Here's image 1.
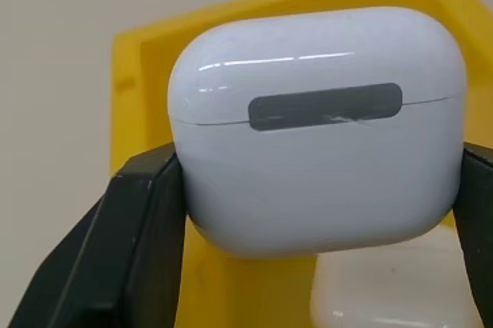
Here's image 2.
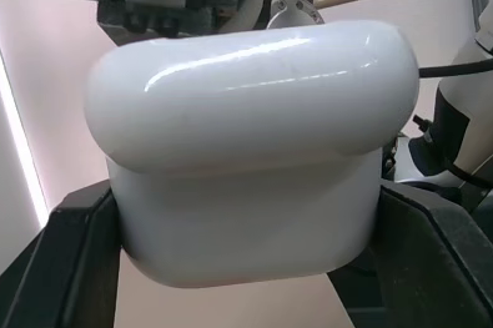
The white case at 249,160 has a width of 4.5 cm.
